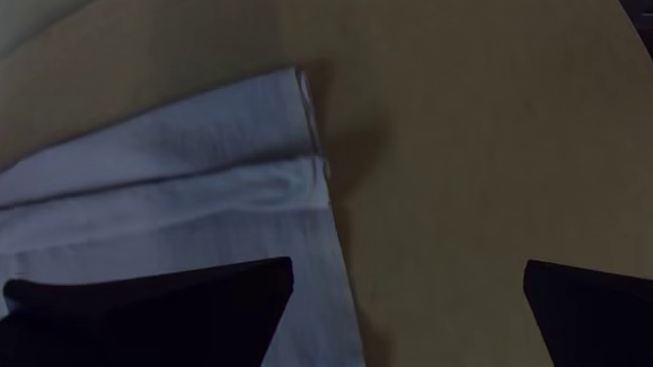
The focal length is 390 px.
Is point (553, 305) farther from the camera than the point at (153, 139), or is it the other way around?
the point at (153, 139)

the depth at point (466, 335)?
about 211 millimetres

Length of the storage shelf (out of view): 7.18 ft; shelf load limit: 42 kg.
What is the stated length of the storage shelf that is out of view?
7.18 ft

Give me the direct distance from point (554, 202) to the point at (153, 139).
about 292 millimetres

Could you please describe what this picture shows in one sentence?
The picture shows a pale, bluish-grey piece of fabric with a folded edge lying on a plain brownish surface in dim light, with two dark gripper fingers visible in the lower part of the frame.

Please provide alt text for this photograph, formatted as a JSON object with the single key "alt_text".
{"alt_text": "A dimly lit view of a pale, bluish-grey folded cloth on a plain brownish surface, with dark gripper fingers at the lower edge."}

